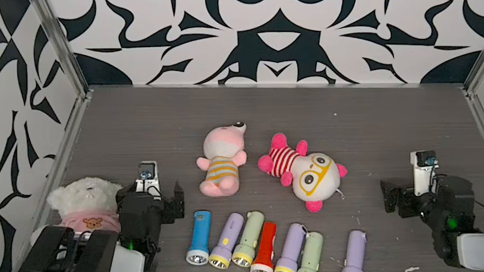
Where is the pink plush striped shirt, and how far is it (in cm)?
(225, 151), 99.5 cm
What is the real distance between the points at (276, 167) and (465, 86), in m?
0.69
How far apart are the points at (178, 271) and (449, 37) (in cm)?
93.4
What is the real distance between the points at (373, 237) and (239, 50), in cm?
61.5
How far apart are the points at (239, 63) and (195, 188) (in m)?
0.42
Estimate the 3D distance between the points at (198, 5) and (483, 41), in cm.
79.4
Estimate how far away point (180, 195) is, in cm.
87.8
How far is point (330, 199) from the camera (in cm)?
96.5
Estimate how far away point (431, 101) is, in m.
1.24
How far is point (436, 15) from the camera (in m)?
1.09
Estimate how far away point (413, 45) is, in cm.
116.6
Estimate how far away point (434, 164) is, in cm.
81.2
